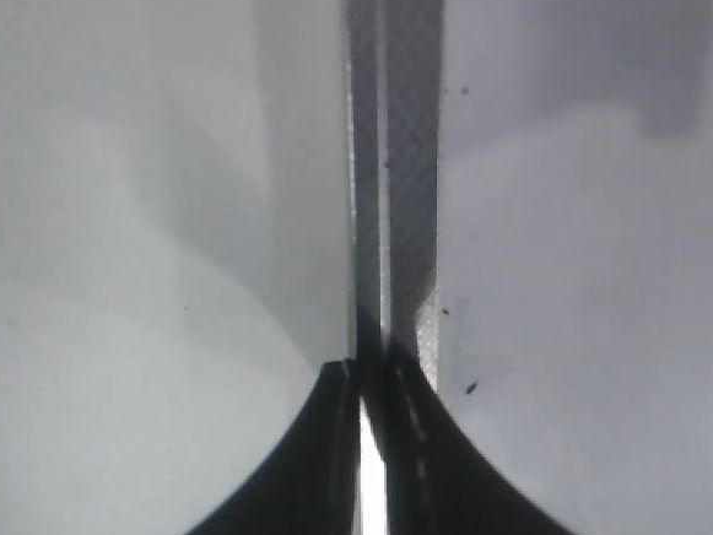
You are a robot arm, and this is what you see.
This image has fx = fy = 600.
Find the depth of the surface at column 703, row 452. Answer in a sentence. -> Measured from the camera, the surface at column 703, row 452 is 12.6 centimeters away.
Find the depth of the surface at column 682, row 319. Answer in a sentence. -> Measured from the camera, the surface at column 682, row 319 is 11.3 centimeters away.
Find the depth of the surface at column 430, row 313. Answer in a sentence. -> Measured from the camera, the surface at column 430, row 313 is 11.0 centimeters away.
